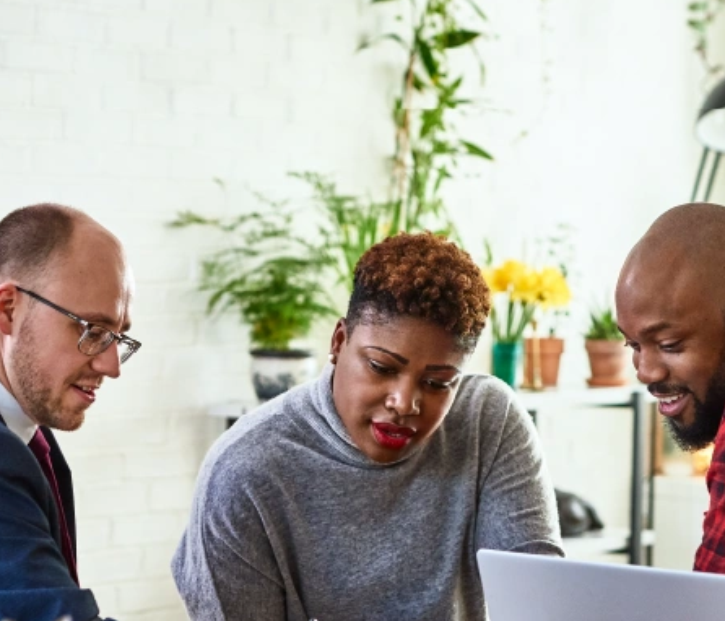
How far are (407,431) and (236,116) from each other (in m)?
2.34

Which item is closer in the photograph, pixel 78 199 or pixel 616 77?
pixel 78 199

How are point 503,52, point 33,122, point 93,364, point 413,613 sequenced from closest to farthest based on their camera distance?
point 93,364 → point 413,613 → point 33,122 → point 503,52

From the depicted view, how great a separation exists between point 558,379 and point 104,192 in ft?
5.94

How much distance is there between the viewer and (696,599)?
188 centimetres

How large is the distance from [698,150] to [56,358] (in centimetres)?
448

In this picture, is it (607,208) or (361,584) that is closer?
(361,584)

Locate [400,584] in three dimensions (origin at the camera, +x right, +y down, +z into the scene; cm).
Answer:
(6, 42, 259)

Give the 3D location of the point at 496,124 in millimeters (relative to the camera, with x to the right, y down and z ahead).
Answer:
(440, -611, 5467)

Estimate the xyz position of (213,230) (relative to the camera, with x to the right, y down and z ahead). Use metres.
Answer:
(-0.41, -0.22, 4.66)

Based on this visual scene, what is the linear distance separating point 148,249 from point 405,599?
212 cm

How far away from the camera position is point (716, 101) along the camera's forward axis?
195 inches

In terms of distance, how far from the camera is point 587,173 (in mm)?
5837

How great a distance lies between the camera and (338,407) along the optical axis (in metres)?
2.56

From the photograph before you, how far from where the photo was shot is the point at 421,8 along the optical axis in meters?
5.16

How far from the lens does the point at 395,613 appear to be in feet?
8.48

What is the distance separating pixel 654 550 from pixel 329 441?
3465mm

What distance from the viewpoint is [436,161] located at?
5.26m

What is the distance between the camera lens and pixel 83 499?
437 centimetres

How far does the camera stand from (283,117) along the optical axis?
482cm

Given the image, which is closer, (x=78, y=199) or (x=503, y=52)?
(x=78, y=199)

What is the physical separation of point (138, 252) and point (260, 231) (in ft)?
1.36

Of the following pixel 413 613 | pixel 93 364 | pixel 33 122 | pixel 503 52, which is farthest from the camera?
pixel 503 52
